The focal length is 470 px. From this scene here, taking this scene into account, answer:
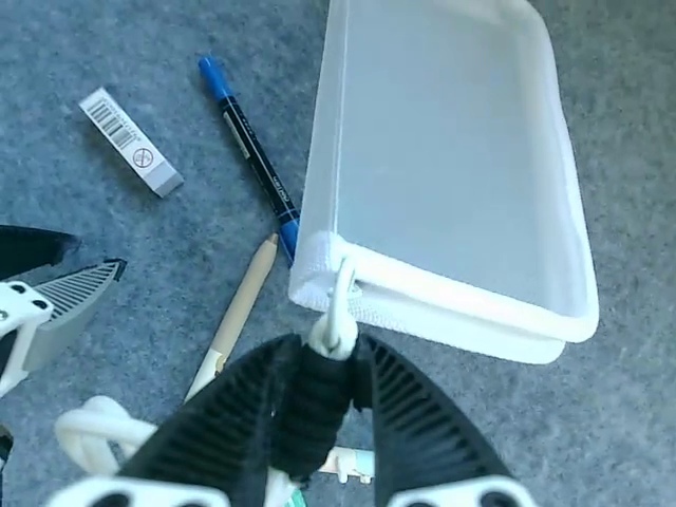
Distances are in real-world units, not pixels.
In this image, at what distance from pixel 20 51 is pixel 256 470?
280 mm

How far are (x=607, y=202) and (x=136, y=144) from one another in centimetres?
26.1

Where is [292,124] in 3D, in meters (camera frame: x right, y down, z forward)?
(-0.033, -0.073, 0.266)

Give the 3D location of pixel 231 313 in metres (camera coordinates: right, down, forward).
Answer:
(-0.062, 0.031, 0.247)

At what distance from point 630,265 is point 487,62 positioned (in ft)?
0.47

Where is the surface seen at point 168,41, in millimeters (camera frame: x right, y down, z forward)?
(-101, -117, 265)

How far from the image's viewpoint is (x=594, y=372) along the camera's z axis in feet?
0.87

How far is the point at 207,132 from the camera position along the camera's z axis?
262mm

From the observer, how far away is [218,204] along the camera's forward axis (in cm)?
25.8

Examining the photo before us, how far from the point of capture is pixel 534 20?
28.3 cm

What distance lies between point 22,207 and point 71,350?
7.9 cm

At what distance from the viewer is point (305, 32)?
27.2 cm

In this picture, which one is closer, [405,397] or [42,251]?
[405,397]

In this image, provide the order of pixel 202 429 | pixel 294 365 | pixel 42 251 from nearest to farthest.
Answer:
1. pixel 202 429
2. pixel 294 365
3. pixel 42 251

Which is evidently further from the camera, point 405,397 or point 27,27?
point 27,27

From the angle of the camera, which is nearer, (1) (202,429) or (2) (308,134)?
(1) (202,429)

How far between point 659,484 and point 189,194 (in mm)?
303

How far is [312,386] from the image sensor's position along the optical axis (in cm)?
11.7

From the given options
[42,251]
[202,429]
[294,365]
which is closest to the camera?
[202,429]

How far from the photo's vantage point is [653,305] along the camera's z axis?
0.27m

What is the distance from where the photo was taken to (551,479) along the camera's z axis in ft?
0.84

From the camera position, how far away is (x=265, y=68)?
268mm

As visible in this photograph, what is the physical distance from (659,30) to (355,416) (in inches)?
11.77
